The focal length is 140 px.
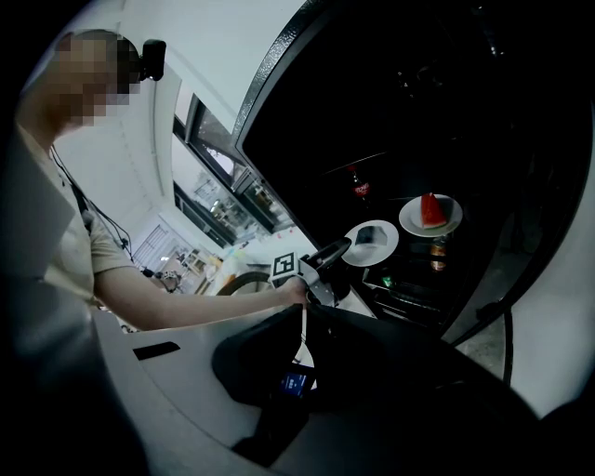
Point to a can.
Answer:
(437, 253)

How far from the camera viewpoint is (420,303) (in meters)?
0.560

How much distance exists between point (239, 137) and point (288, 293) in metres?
0.299

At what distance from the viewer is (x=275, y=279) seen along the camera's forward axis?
0.909 ft

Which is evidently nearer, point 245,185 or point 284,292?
point 284,292

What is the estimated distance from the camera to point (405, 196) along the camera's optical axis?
1.189 ft

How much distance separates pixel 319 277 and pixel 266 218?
1.555 meters

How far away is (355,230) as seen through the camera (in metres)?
0.344

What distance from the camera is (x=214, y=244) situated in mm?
3298

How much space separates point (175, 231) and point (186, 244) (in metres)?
0.516

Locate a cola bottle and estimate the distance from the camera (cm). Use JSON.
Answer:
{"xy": [358, 185], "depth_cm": 37.6}

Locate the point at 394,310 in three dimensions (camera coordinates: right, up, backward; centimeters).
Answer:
(48.3, -38.9, -63.0)

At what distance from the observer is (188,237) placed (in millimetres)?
3223

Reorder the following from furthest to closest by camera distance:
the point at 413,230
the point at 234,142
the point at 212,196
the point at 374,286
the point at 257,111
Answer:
the point at 212,196
the point at 374,286
the point at 413,230
the point at 234,142
the point at 257,111

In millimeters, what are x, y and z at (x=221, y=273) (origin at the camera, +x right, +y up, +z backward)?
(-1223, -535, -1867)

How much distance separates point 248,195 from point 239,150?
142.7 centimetres

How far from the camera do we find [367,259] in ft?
0.982

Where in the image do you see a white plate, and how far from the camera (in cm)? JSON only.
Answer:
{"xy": [372, 243], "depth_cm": 30.9}

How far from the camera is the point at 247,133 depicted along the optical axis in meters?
0.186

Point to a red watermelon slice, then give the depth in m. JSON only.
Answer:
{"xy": [429, 215], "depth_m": 0.235}
